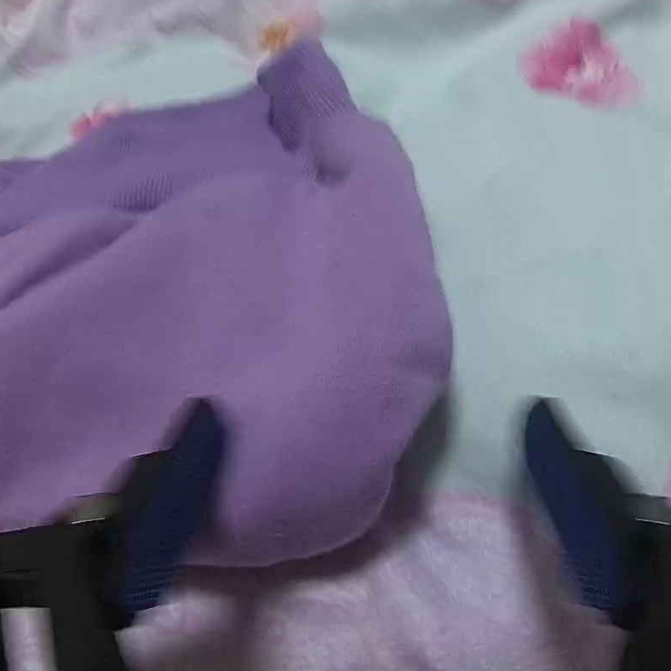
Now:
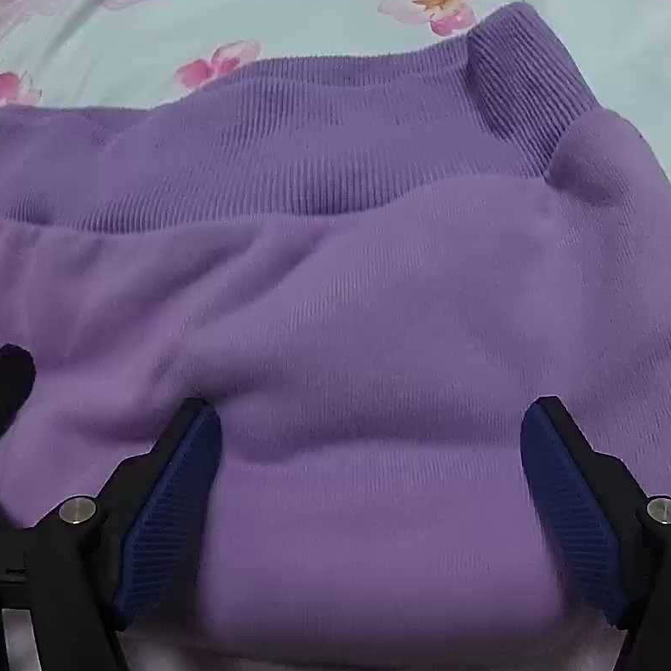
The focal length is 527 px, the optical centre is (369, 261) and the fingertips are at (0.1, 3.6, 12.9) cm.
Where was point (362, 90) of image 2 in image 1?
[192, 125]
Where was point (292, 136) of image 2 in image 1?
[136, 165]
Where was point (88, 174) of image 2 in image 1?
out of view
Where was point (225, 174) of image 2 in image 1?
[83, 198]
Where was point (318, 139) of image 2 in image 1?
[154, 164]
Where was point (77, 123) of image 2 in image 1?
out of view
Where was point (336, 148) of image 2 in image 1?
[161, 171]
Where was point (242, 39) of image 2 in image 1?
[115, 95]
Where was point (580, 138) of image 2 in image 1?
[326, 138]
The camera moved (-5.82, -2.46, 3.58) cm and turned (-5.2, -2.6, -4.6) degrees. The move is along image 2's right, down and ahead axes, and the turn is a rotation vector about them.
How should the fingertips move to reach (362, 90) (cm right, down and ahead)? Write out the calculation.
In image 1: (192, 125)
Lens distortion: too large to triangulate
Estimated depth ≈ 17.3 cm
Right of the camera ≈ -0.3 cm
Down from the camera ≈ -5.8 cm
Offset = (right, down, depth) - fingertips = (-0.3, -5.8, 17.3) - (0.1, 3.6, 12.9) = (-0.4, -9.4, 4.4) cm
Is that point where the fingertips would close? no
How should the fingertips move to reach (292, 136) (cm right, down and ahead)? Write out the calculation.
In image 1: (136, 165)
Lens distortion: too large to triangulate
Estimated depth ≈ 15.8 cm
Right of the camera ≈ -2.4 cm
Down from the camera ≈ -3.9 cm
Offset = (right, down, depth) - fingertips = (-2.4, -3.9, 15.8) - (0.1, 3.6, 12.9) = (-2.5, -7.5, 2.9) cm
Is that point where the fingertips would close? no
